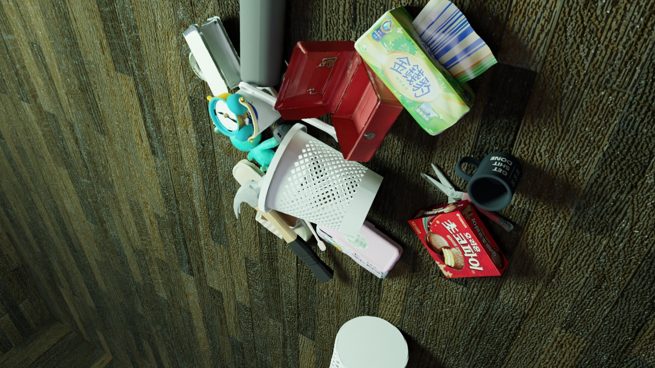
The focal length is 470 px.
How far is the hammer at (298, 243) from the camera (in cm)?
112.6
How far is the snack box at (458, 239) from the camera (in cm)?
91.9
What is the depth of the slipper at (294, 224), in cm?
117.1
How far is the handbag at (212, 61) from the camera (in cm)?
100.0
